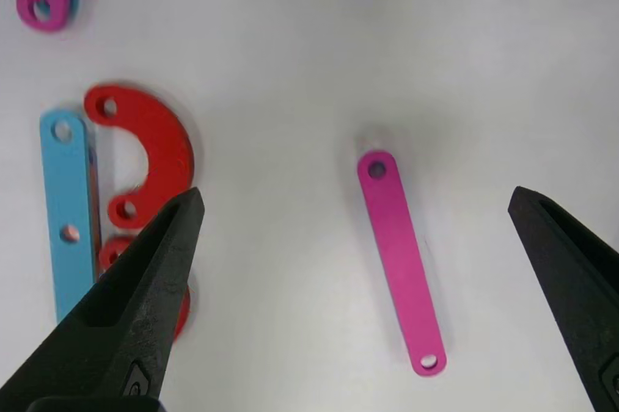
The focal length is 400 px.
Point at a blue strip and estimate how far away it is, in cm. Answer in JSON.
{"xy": [66, 154], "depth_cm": 18.4}
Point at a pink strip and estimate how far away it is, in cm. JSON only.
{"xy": [378, 169], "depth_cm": 19.9}
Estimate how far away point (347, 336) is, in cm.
22.5
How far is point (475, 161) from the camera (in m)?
0.20
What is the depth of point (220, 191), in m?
0.20
